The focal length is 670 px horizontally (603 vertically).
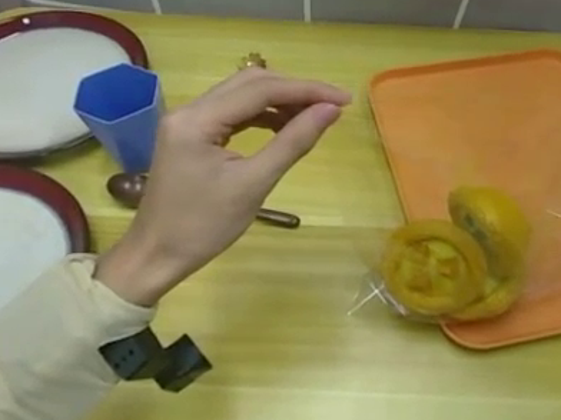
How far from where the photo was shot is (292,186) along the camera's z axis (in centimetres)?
58.5

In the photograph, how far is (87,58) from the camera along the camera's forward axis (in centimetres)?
64.7

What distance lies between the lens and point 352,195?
1.858 feet

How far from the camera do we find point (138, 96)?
0.528 meters

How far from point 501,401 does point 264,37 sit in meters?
0.442

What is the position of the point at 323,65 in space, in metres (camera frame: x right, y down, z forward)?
(0.041, -0.158, 0.649)

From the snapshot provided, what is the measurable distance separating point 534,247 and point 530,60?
23.1 centimetres

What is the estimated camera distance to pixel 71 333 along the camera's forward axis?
337 millimetres

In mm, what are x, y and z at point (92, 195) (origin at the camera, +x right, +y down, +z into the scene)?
(-146, -15, 564)

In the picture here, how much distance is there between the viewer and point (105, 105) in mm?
527

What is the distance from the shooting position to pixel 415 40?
66.0cm

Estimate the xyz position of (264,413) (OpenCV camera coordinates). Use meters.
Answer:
(-0.008, 0.148, 0.480)

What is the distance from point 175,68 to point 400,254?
0.328 meters

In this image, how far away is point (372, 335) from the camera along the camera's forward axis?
50.2cm

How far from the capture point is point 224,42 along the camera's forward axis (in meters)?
0.684

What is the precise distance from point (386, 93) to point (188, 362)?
33.9 centimetres
